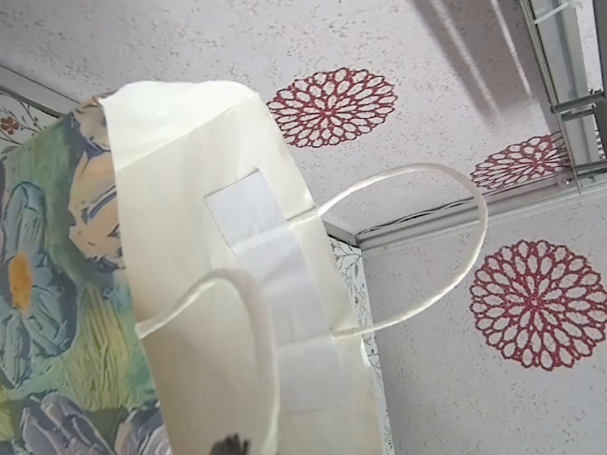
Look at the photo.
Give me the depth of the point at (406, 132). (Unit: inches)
~26.5 inches
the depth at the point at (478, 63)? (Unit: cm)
~55.0 centimeters
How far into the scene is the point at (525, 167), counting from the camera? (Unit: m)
~0.848 meters
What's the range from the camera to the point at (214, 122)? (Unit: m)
~0.207 meters
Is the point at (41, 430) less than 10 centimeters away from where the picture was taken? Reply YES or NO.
NO
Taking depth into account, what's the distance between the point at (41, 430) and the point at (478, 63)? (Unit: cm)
~54.7 centimeters
